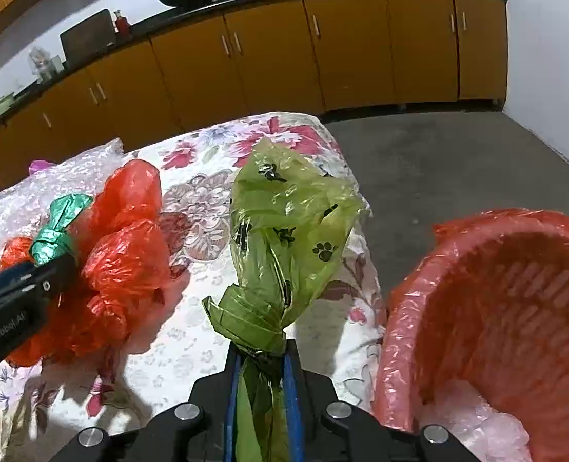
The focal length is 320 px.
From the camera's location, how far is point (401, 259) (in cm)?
86.8

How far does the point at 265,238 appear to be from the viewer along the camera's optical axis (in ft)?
0.42

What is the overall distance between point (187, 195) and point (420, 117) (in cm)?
161.7

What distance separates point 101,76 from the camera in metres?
1.33

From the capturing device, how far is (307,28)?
1299 millimetres

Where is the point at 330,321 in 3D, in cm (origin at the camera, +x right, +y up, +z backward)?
(2.6, -4.9, -16.8)

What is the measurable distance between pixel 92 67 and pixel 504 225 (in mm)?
1818

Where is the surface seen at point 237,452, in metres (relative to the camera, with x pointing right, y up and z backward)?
(-0.011, -0.054, -0.063)

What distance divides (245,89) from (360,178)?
2.486 ft

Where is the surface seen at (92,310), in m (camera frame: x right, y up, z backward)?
(-0.116, -0.046, -0.162)

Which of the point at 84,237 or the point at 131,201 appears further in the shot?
the point at 131,201

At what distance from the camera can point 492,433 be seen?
23.7 centimetres

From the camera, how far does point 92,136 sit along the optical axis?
153.8 centimetres

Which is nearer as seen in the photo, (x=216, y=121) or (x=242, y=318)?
(x=242, y=318)

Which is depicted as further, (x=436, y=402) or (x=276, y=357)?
(x=436, y=402)

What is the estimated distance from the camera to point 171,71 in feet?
4.54

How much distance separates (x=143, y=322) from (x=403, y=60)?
1698 millimetres

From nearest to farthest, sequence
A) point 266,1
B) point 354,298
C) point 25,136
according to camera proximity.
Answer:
point 354,298 < point 266,1 < point 25,136

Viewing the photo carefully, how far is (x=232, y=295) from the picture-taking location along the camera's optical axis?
109 millimetres

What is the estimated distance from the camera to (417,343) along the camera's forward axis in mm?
147

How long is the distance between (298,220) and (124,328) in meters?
0.12

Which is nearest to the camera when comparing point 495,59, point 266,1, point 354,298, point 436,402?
point 354,298

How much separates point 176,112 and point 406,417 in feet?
5.58
